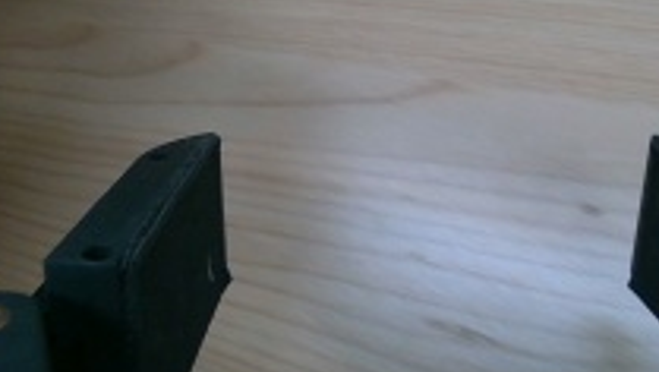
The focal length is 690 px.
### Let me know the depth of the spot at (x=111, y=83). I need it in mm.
177 millimeters

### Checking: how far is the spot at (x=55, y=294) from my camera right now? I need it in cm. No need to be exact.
7 centimeters

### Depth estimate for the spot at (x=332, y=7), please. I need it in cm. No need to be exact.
17 centimeters

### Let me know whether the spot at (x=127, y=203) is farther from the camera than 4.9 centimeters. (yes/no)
yes

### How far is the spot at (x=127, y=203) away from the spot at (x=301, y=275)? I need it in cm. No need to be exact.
7 centimeters

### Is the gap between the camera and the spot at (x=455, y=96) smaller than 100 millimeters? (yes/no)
no

